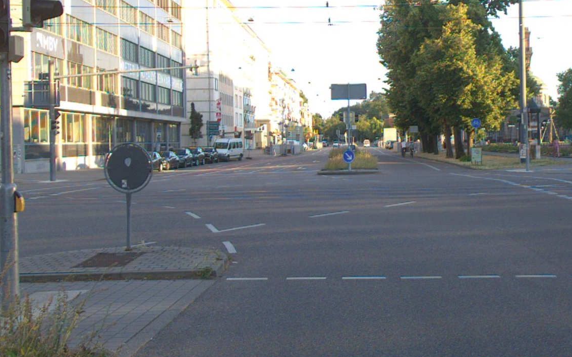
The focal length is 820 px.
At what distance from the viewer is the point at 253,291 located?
9.09 meters

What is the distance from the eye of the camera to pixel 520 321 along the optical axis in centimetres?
729

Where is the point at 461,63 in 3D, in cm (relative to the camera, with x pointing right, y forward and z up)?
(1226, 5637, 770)

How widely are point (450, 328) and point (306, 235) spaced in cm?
715

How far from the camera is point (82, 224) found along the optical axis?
1744 centimetres

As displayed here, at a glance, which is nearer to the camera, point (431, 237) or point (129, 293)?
point (129, 293)

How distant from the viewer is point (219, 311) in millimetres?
7944

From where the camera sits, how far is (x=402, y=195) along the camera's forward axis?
901 inches

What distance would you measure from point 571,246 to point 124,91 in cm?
6732

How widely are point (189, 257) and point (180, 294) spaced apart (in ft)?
7.33

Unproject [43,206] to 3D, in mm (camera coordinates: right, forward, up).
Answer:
(-6588, 23360, -708)

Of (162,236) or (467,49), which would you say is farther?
(467,49)

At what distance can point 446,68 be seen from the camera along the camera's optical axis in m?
59.1

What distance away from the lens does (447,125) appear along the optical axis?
73.4m

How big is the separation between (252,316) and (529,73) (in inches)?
2253

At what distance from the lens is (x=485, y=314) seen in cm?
758

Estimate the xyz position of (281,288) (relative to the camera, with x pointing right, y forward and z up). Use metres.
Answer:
(-0.04, 9.36, -1.18)

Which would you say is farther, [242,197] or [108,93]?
[108,93]

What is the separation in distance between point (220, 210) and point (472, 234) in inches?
284

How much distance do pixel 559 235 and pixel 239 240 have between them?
5.45 m

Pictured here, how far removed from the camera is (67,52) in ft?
201

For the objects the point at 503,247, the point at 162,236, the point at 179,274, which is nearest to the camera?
the point at 179,274

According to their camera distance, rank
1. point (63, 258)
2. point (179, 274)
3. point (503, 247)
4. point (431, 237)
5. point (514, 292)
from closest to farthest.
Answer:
point (514, 292) < point (179, 274) < point (63, 258) < point (503, 247) < point (431, 237)
